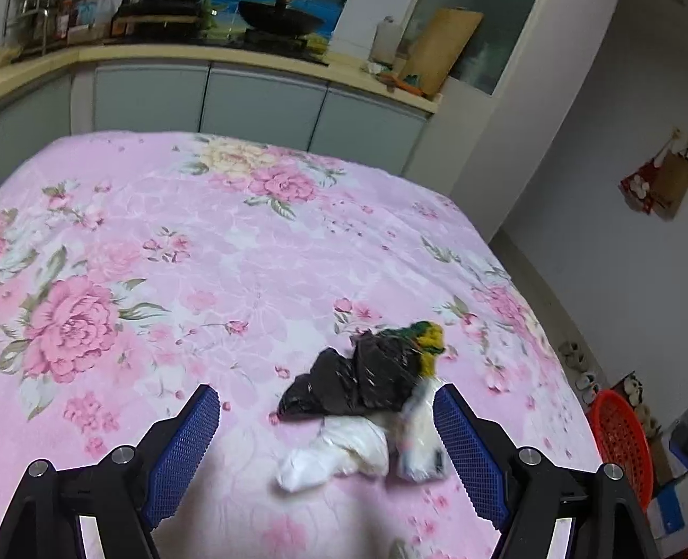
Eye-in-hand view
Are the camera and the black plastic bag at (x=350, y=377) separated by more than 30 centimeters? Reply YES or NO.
NO

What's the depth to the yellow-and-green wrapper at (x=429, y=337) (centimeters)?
approximately 22.9 centimeters

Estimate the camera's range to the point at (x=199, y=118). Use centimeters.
approximately 84.2 centimeters

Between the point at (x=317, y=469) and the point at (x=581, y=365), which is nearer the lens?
the point at (x=317, y=469)

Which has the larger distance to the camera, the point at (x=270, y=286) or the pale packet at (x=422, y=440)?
the point at (x=270, y=286)

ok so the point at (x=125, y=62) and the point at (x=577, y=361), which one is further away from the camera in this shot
the point at (x=577, y=361)

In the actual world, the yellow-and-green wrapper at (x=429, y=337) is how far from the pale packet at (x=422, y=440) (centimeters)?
approximately 9.0 centimeters

